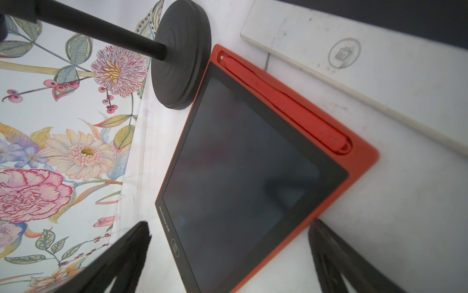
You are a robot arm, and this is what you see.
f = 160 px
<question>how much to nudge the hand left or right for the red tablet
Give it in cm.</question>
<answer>right: 2.5</answer>
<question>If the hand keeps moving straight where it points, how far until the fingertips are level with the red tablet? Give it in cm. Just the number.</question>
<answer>3.4</answer>
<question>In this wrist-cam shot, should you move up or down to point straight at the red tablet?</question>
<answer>up</answer>
